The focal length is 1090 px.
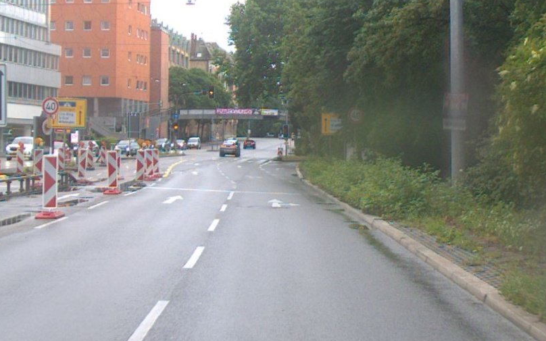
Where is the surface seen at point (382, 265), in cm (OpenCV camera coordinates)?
(144, 119, 1435)

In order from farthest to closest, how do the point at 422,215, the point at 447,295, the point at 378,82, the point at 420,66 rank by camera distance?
the point at 378,82 → the point at 420,66 → the point at 422,215 → the point at 447,295

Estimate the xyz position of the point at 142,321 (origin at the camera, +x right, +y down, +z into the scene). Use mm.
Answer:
(-1120, 1241, 9507)

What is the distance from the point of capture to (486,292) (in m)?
11.4

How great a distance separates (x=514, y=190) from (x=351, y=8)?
23550 mm

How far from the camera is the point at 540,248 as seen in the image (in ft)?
48.6

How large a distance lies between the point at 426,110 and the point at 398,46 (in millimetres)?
2050

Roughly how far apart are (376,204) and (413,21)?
305 inches

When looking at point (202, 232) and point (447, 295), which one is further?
point (202, 232)

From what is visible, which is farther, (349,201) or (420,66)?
(420,66)

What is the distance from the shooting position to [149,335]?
889cm

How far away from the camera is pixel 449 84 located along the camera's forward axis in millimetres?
30362

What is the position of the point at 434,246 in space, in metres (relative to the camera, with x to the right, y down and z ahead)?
(2.44, 1.10, 16.41)

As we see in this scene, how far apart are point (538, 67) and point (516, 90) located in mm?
630

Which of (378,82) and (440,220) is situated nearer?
(440,220)

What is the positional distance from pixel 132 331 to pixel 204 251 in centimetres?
702

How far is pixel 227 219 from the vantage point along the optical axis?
899 inches

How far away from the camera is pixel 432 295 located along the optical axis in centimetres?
1148

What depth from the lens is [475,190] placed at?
24.7 metres

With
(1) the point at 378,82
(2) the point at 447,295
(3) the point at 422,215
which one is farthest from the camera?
(1) the point at 378,82

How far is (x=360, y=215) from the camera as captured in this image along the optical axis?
2540 centimetres

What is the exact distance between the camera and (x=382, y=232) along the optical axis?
790 inches

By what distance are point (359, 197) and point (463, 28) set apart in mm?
5729
